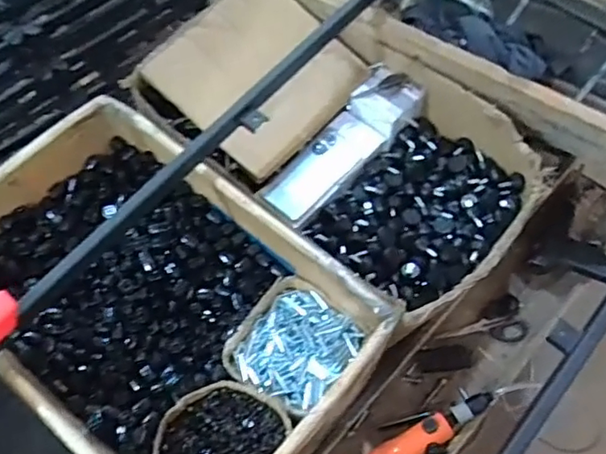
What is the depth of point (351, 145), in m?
0.855
